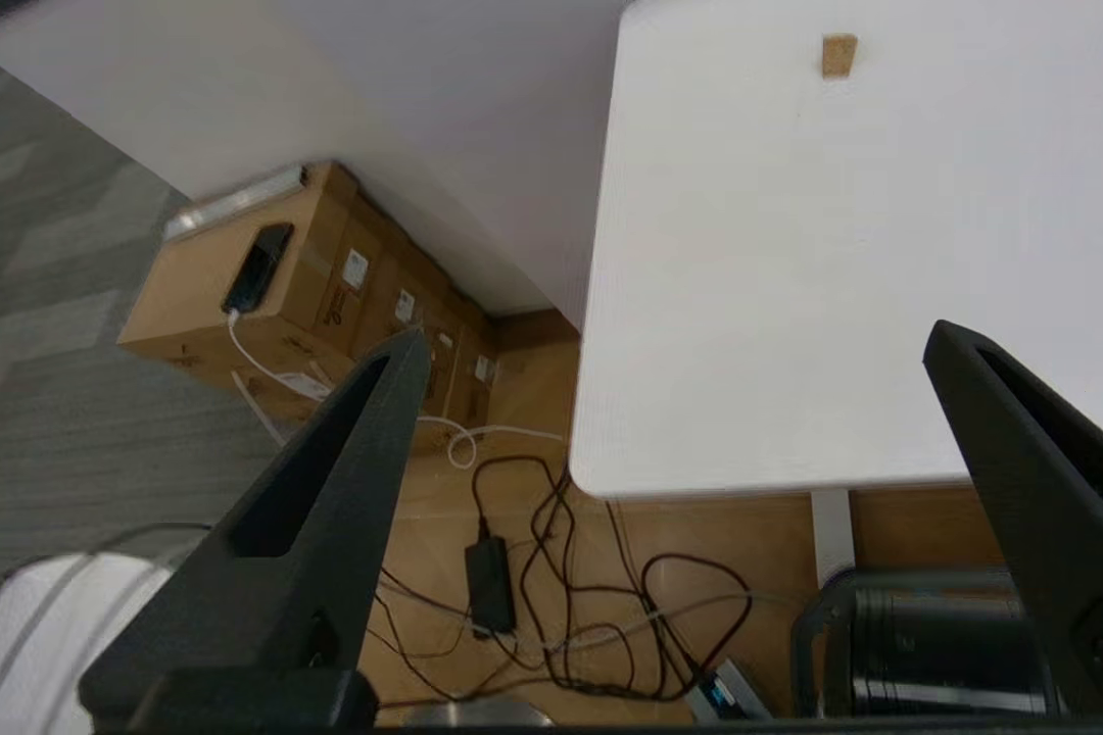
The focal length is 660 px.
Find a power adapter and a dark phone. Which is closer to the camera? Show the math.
Power adapter: pixel (489, 587), depth ~ 134.6 cm
Dark phone: pixel (256, 267), depth ~ 104.8 cm
Compare the depths: 104.8 < 134.6
Answer: dark phone
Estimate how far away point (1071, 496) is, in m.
0.083
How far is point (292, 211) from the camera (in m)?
1.096
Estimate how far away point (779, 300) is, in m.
0.515
